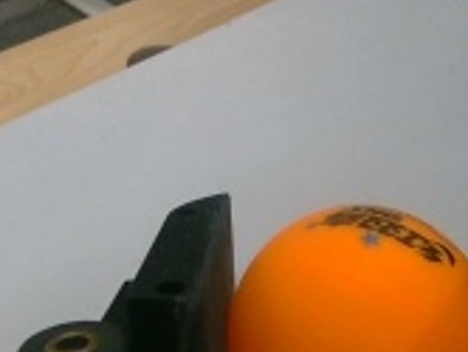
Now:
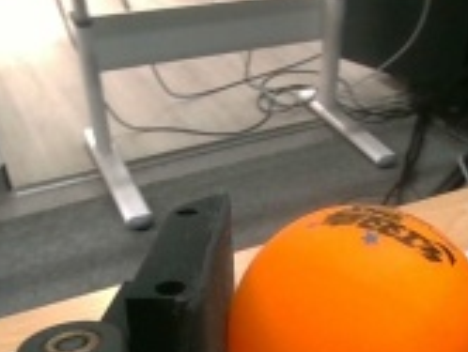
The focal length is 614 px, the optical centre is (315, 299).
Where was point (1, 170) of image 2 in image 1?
out of view
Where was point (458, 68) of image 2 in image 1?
out of view
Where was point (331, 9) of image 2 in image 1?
out of view
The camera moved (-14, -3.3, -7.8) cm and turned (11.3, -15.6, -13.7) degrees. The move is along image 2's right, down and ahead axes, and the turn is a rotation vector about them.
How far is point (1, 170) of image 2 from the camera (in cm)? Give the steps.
In image 1: out of view, so can't triangulate
Depth ≈ 167.7 cm
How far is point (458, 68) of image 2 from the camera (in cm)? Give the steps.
In image 1: out of view, so can't triangulate
Depth ≈ 190.4 cm
